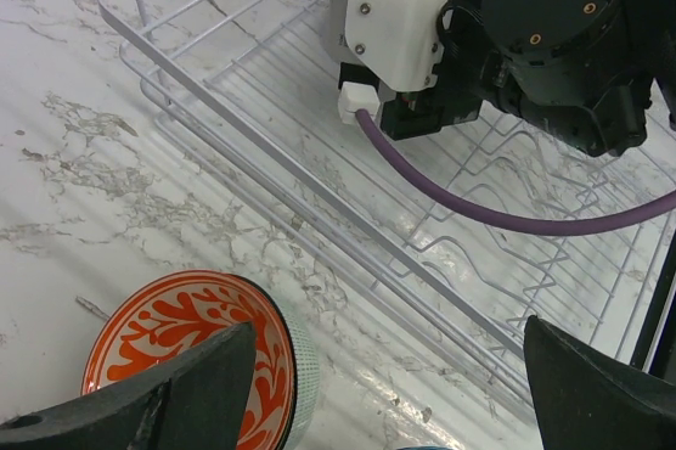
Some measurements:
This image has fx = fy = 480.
Check: the orange floral bowl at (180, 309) lies to the left of the end effector? Write 1 for yes and 0 for no. Answer: 1
Along the approach direction, how far is the orange floral bowl past the fingertips, in centimeters? Answer: 7.4
